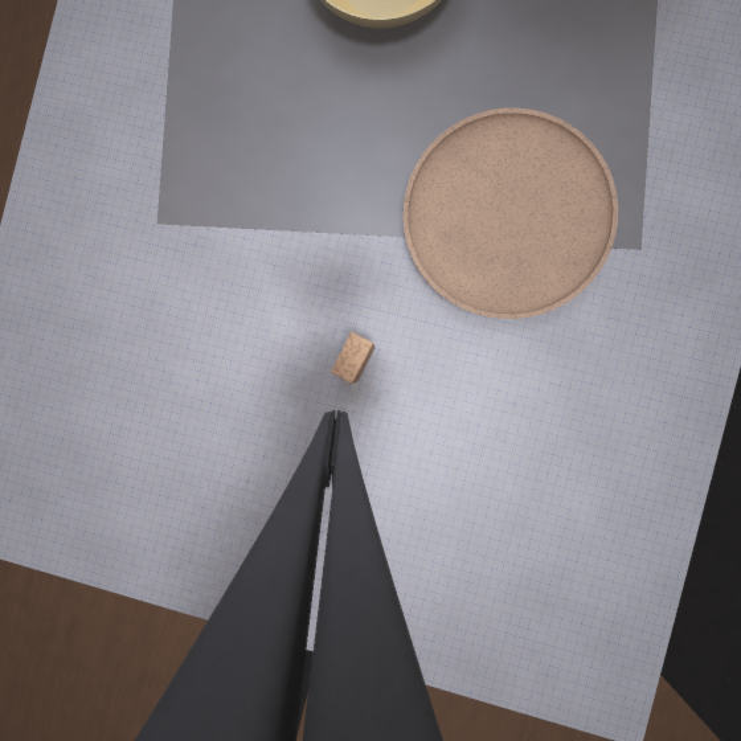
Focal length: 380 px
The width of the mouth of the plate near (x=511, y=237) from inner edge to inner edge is 174 millimeters.
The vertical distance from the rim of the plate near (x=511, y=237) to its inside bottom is 12 millimeters.
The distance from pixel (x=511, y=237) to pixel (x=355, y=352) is 179 millimeters.
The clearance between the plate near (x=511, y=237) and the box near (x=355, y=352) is 72 millimeters.
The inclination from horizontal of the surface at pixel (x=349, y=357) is 0°.
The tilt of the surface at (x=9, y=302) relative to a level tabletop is 0°.
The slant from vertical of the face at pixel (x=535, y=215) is 90°.
